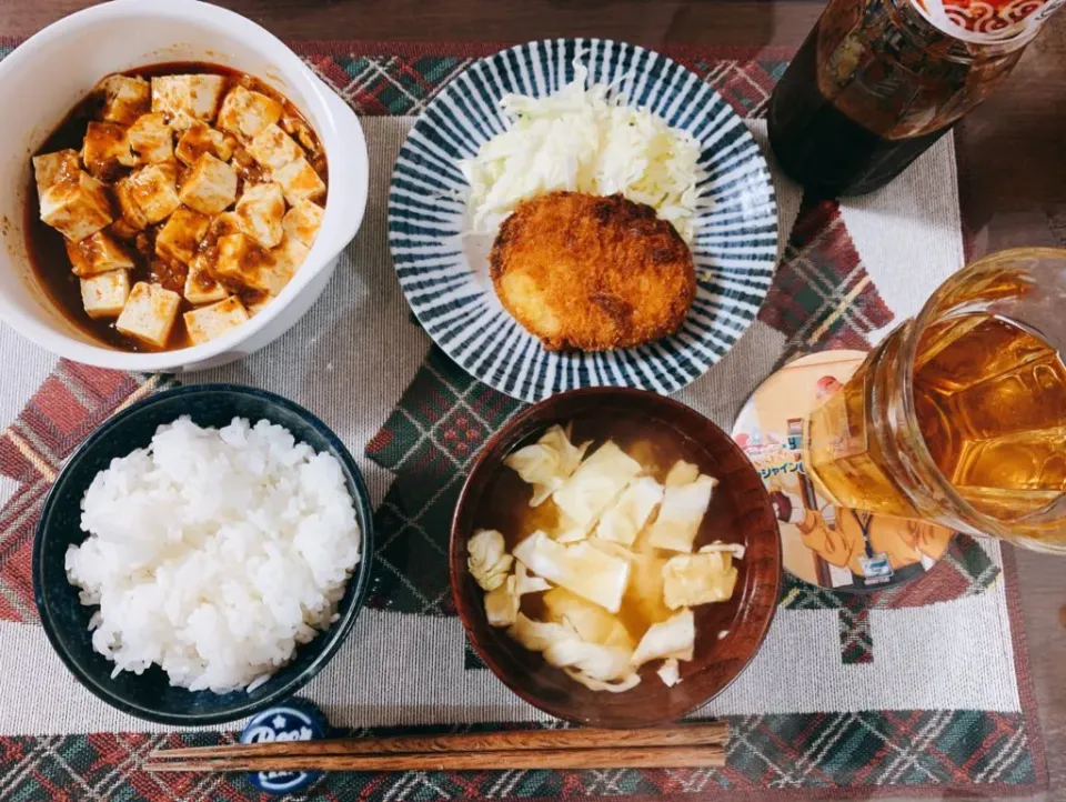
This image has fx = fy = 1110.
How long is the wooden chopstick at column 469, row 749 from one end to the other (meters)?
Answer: It's 0.216 meters long.
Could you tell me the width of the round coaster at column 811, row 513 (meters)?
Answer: roughly 0.094 meters
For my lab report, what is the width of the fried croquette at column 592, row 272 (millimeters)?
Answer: Something like 59 millimeters.
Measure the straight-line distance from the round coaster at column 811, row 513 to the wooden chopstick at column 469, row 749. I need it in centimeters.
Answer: The distance is about 16.0 centimeters.
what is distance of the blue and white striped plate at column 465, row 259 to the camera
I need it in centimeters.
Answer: It's about 44.2 centimeters away.
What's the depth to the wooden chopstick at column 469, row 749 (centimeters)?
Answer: I'd estimate 41.8 centimeters.
